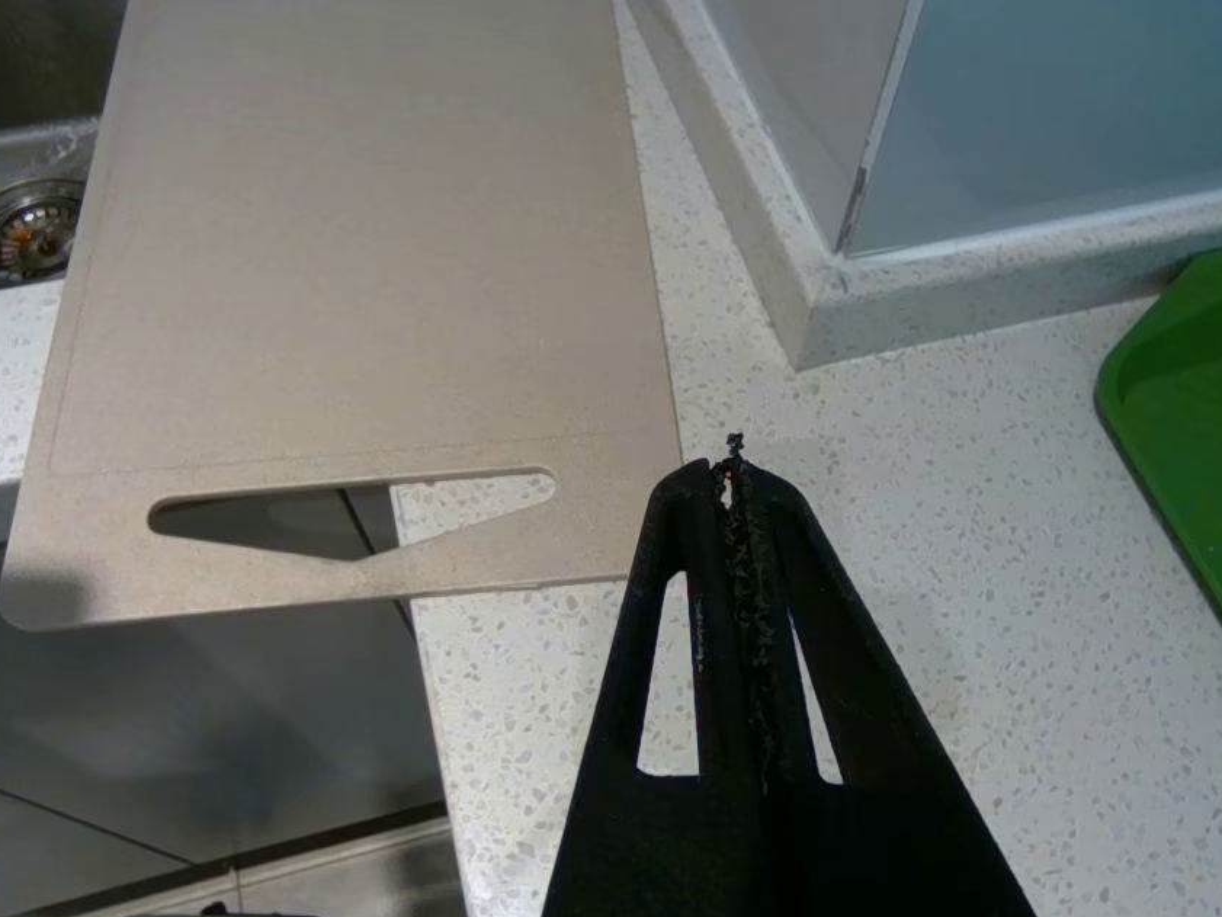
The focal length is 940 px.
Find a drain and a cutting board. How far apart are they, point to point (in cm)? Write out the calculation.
Drain: at (15, 237), depth ≈ 69.4 cm
Cutting board: at (358, 317), depth ≈ 39.1 cm
Offset across the image ≈ 37.5 cm
Depth offset = 69.4 - 39.1 = 30.3 cm
Total distance = sqrt(offset across the image^2 + depth offset^2) = sqrt(37.5^2 + 30.3^2) = 48.2 cm
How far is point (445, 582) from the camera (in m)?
0.330
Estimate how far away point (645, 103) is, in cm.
46.8
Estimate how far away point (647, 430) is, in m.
0.367
